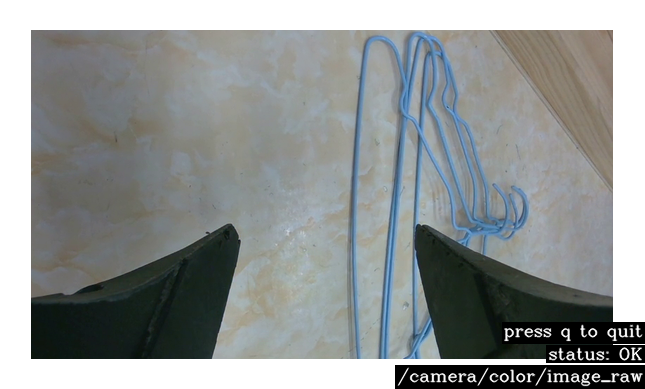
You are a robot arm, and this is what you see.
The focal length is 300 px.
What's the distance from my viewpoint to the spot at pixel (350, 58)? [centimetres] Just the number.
27.3
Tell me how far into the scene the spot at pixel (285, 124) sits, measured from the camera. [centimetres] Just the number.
24.6
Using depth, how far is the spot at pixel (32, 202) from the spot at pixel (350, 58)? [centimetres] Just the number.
25.1
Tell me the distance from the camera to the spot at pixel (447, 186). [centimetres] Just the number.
32.4
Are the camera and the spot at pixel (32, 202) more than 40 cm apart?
no
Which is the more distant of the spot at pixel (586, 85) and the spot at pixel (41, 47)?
spot at pixel (586, 85)
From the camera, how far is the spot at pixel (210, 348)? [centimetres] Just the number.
11.5
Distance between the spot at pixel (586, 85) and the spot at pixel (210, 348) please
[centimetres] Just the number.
52.5
